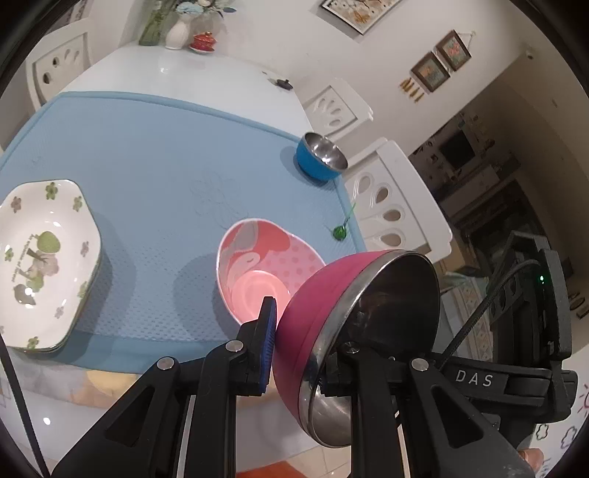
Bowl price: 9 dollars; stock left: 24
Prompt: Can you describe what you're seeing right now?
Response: A black gripper holds a pink metal-lined bowl over a table with a blue covering, where other bowls and a patterned dish sit, with white chairs around it and pictures on the wall.

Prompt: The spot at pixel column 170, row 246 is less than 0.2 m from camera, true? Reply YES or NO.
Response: NO.

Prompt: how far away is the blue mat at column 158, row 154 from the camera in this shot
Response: Around 0.29 m.

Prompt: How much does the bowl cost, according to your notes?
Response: The bowl costs 9 dollars.

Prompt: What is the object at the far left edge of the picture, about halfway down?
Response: A white dish with a floral pattern

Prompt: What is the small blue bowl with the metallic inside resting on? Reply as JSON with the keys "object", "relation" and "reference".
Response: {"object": "small blue bowl", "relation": "on", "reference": "blue table covering"}

